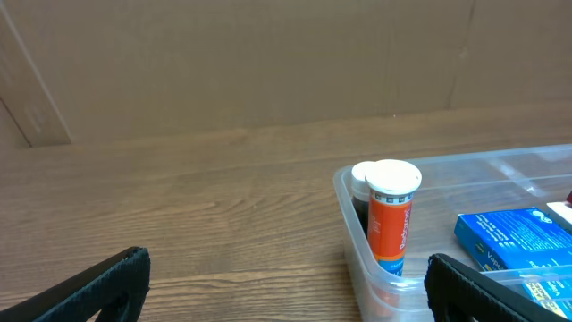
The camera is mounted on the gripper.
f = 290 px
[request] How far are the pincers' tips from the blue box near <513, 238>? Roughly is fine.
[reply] That's about 26 cm.
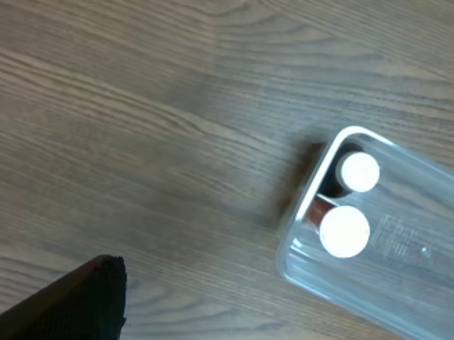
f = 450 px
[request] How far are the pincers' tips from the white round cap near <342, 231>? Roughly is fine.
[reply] That's about 21 cm.
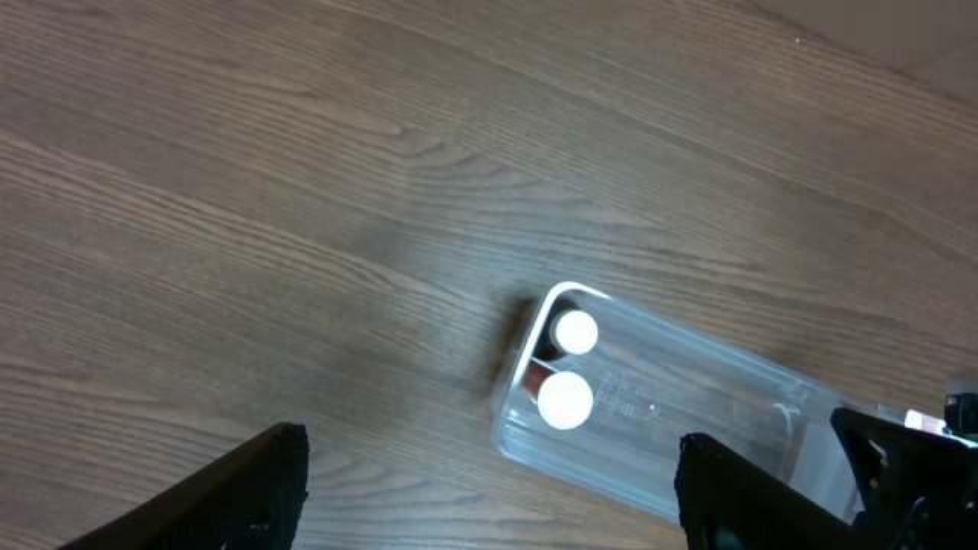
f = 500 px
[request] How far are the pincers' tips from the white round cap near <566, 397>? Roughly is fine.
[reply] That's about 22 cm.
